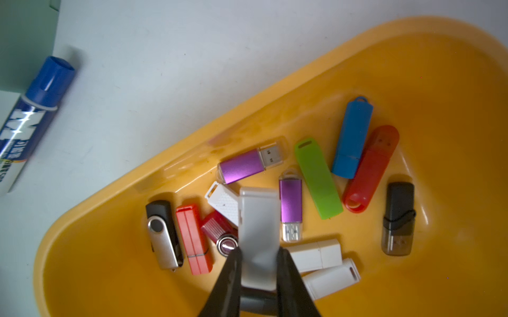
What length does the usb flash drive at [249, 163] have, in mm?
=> Approximately 50 millimetres
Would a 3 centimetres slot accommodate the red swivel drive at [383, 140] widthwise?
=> Yes
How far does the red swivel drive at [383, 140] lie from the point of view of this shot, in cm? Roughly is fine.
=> Approximately 12 centimetres
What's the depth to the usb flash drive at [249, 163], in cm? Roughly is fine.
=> Approximately 13 centimetres
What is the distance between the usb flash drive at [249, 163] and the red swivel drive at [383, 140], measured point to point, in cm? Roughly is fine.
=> Approximately 9 centimetres
